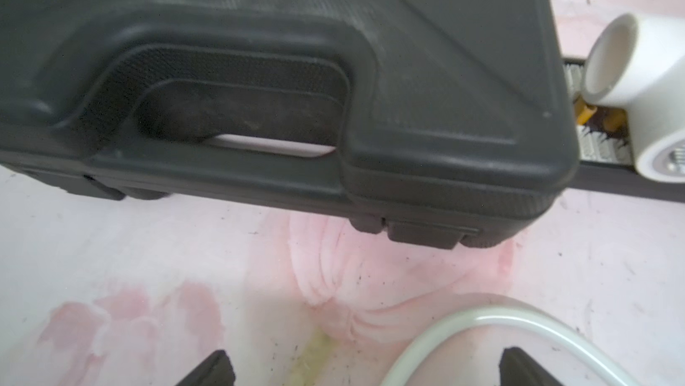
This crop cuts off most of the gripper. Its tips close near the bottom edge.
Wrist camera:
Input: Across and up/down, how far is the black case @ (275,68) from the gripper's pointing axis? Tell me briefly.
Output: It's 3.4 cm left and 8.3 cm up.
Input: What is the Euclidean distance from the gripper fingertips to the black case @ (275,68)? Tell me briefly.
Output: About 10.4 cm.
